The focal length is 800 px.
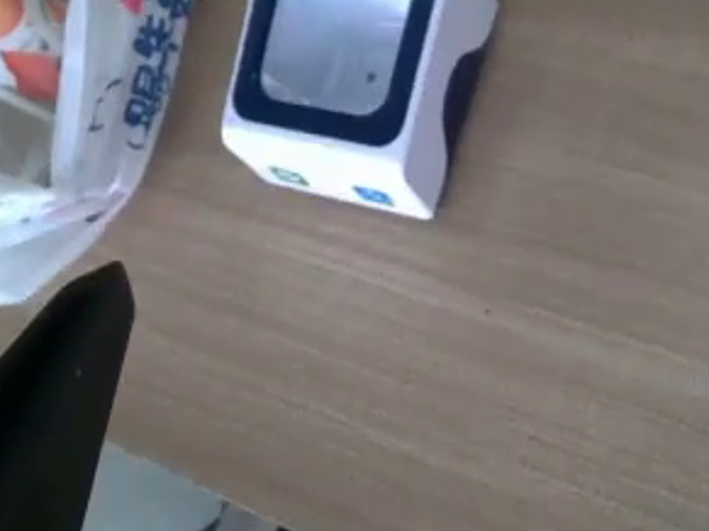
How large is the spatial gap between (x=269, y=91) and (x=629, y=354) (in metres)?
0.192

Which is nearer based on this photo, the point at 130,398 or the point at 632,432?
the point at 632,432

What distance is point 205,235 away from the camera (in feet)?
1.372

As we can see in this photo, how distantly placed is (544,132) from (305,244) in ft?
0.411

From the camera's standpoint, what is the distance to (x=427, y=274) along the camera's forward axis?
0.370 metres

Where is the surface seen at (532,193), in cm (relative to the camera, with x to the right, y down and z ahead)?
(8.1, -3.2, 36.1)

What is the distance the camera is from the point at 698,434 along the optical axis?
31.4 cm

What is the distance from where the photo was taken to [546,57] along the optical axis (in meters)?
0.375

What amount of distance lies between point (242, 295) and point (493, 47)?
6.77 inches

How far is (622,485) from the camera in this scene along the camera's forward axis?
319 mm

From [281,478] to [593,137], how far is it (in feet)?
0.698

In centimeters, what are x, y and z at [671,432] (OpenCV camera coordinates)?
(13.0, 6.9, 31.8)

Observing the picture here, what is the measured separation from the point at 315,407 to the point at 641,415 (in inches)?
5.78

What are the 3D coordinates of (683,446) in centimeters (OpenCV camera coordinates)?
(13.5, 7.4, 31.5)

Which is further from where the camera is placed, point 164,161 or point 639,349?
point 164,161

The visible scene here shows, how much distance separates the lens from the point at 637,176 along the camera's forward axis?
1.137 ft

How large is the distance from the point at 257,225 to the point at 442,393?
0.130m

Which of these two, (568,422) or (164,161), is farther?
(164,161)

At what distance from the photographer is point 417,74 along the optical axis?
0.329m

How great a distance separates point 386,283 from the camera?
1.233 ft

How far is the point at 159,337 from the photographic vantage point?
414 mm
